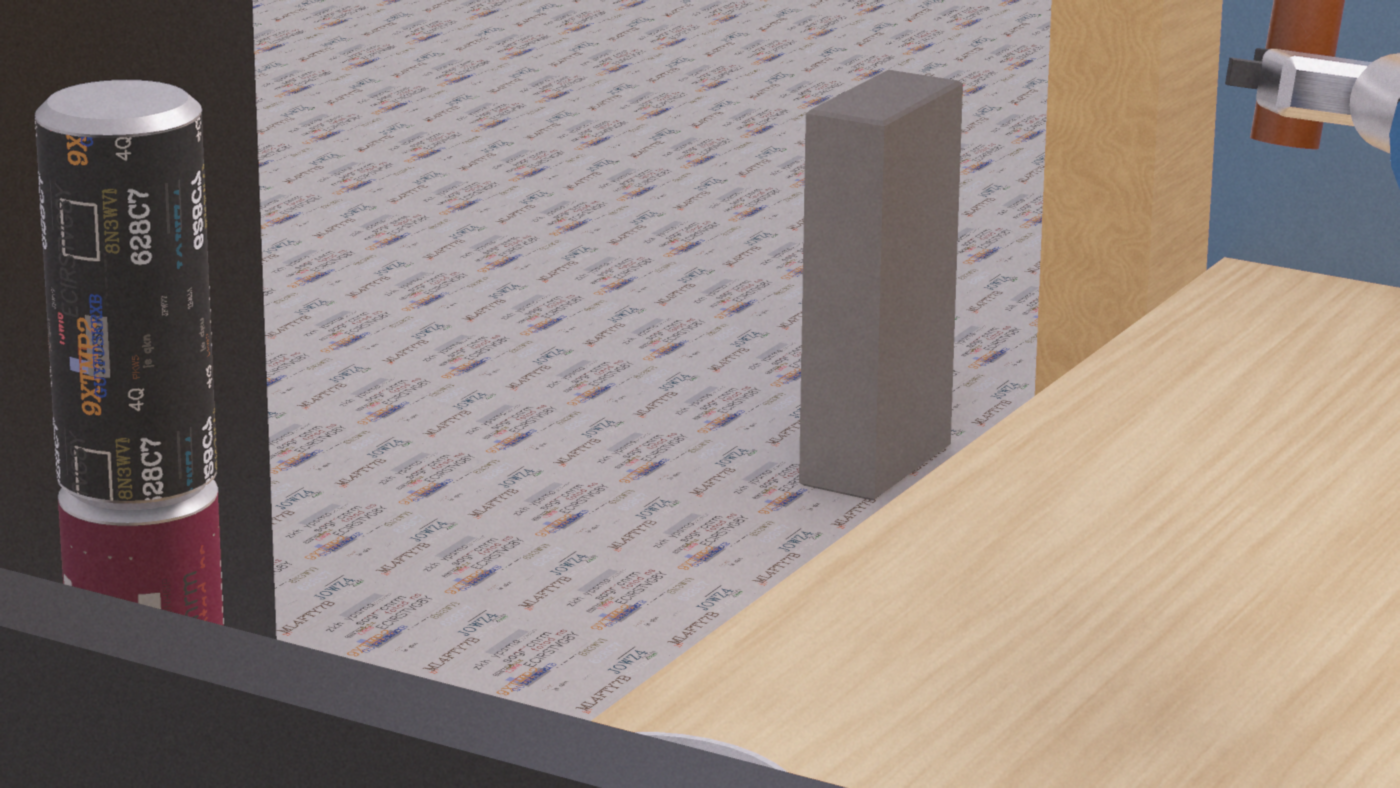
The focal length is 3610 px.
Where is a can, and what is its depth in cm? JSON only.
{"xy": [127, 293], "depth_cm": 116.0}
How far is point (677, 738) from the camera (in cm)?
156.0
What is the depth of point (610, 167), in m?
4.85
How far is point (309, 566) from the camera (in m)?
3.59
